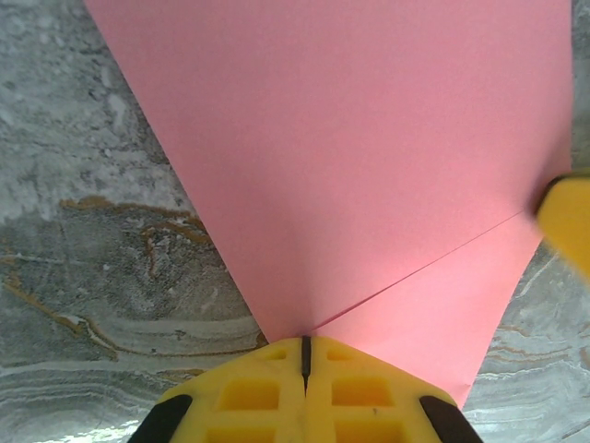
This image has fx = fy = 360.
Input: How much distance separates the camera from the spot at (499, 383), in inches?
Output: 5.0 in
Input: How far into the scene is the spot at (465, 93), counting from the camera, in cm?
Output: 8.1 cm
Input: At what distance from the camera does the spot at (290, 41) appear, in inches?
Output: 2.6 in
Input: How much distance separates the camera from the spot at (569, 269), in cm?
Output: 11.6 cm
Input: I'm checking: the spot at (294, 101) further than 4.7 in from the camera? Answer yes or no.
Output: No
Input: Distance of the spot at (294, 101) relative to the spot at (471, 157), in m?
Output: 0.047 m
